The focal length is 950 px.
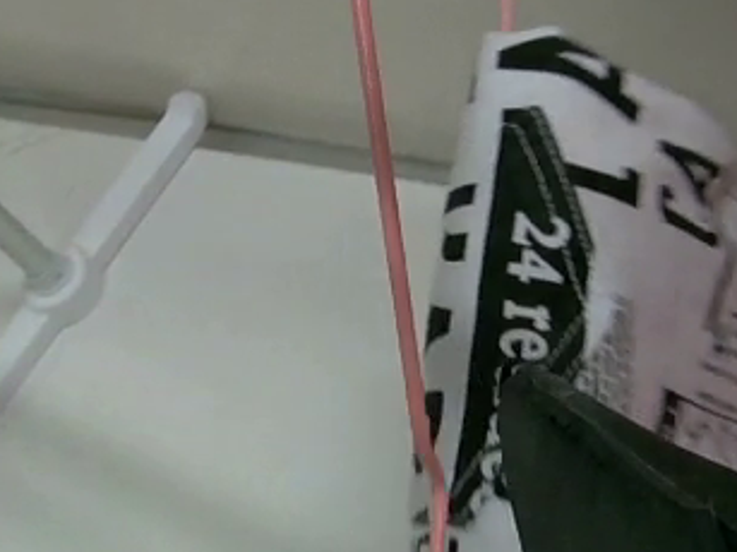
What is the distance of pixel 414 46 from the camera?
602mm

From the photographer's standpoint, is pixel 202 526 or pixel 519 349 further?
pixel 202 526

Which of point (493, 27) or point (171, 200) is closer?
point (493, 27)

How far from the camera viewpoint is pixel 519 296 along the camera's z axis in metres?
0.274

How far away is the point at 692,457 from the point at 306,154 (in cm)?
63.2

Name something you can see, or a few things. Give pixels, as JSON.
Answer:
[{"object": "hanger", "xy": [378, 166]}]

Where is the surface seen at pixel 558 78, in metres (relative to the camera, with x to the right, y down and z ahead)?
(0.055, -0.058, 0.287)

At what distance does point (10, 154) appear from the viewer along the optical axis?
2.718 ft

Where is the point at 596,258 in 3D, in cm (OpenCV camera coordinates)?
(6.4, -0.5, 27.8)

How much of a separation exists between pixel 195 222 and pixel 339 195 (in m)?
0.115

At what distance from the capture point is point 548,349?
0.889 ft

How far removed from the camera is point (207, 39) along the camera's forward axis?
0.687m

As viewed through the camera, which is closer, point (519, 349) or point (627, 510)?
point (627, 510)

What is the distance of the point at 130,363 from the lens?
66.1 centimetres

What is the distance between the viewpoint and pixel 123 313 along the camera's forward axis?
68.8 cm

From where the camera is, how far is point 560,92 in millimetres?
286

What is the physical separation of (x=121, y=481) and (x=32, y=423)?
9.6cm

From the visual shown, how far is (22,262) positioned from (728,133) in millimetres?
462
